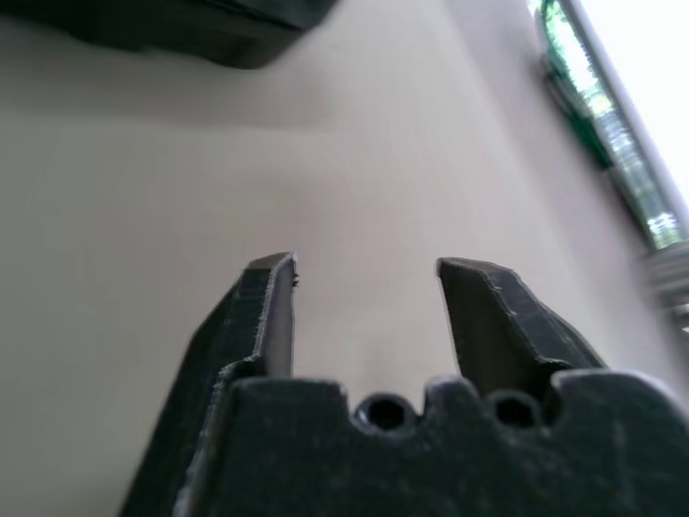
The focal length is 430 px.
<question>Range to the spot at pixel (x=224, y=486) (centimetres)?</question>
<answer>5.1 centimetres</answer>
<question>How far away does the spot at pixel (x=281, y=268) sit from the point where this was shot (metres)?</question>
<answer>0.092 metres</answer>
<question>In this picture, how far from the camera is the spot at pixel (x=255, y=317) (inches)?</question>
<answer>2.8 inches</answer>
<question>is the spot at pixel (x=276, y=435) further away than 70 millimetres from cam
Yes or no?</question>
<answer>no</answer>
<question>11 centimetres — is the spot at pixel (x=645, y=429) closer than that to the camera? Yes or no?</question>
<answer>yes</answer>
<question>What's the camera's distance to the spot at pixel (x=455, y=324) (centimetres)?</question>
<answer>10.0 centimetres</answer>
